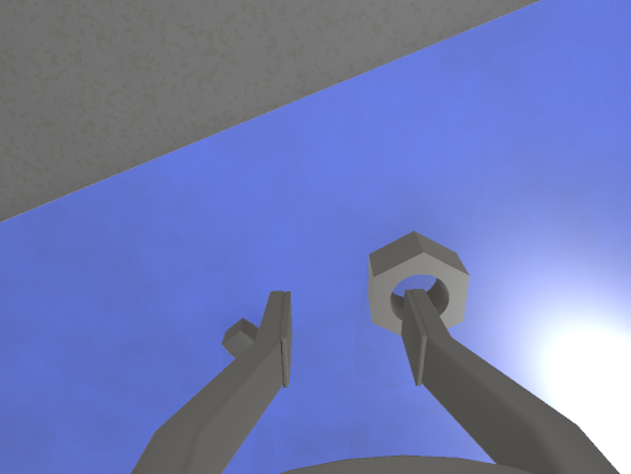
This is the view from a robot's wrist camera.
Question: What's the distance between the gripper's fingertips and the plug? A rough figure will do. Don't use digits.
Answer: seven centimetres

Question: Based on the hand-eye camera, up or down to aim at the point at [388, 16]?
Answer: up

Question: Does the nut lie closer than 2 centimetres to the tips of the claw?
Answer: nope

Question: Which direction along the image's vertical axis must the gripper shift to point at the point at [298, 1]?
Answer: up

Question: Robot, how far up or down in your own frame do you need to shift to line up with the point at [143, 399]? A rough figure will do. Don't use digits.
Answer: down by nine centimetres

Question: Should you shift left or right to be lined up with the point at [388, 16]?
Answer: right

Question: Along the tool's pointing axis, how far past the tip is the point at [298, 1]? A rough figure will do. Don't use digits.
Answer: five centimetres

